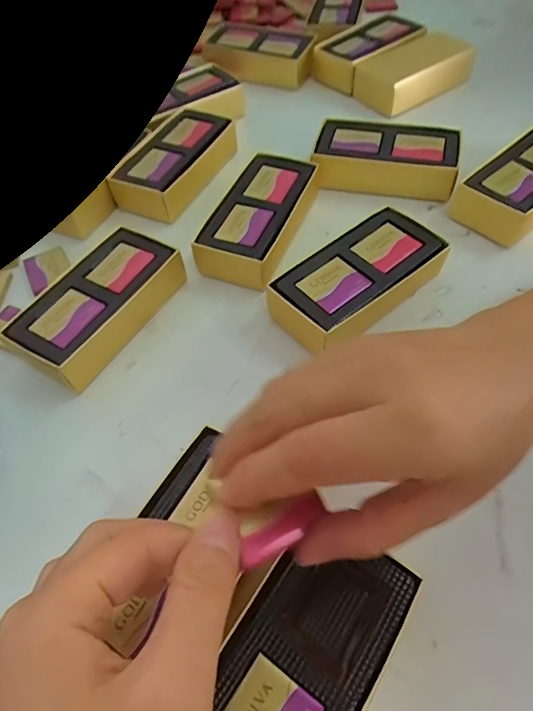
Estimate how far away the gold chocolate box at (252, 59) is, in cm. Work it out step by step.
Edge pixels: (204, 45), (311, 64)
True size ~ 11.8 cm
Apparent size = sqrt((311 - 204)**2 + (64 - 45)**2) = 109 px
Focal length ~ 460 px
Distance = focal length * true size / apparent size = 460 * 11.8 / 109 = 49.8 cm
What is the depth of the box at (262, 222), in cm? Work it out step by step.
Edge pixels: (288, 158), (219, 280)
True size ~ 10.8 cm
Apparent size = sqrt((288 - 219)**2 + (280 - 158)**2) = 140 px
Distance = focal length * true size / apparent size = 460 * 10.8 / 140 = 35.5 cm
